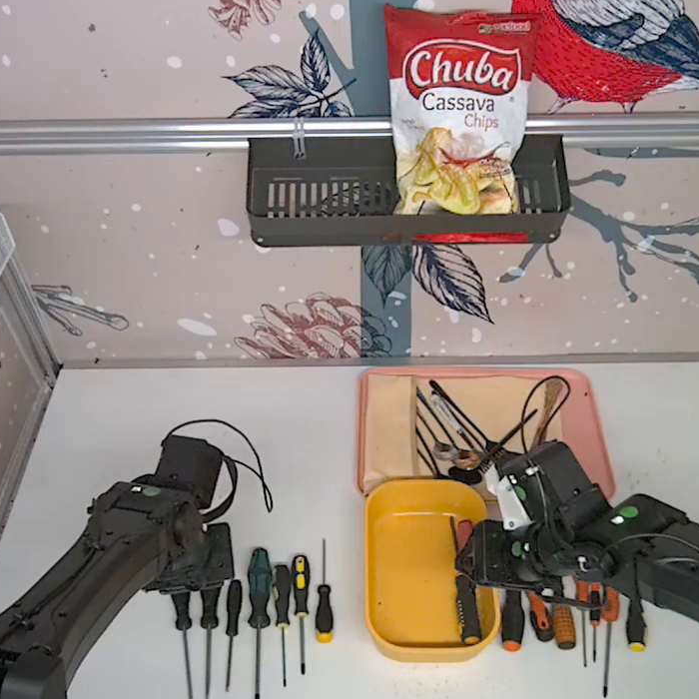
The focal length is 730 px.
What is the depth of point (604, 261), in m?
1.163
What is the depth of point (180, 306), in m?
1.181
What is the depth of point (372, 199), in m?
1.082
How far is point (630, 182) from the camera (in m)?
1.054
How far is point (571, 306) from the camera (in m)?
1.219
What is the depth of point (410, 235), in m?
0.916
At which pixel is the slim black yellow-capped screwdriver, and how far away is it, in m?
(326, 635), 0.907 m
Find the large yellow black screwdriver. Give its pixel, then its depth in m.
(303, 604), 0.943 m
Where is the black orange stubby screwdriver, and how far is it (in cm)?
(513, 622), 90.9 cm
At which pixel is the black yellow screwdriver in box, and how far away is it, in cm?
(283, 617), 93.0 cm
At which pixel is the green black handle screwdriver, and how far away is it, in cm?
(259, 621), 91.7 cm
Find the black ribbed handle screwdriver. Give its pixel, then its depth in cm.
(232, 628), 92.1 cm
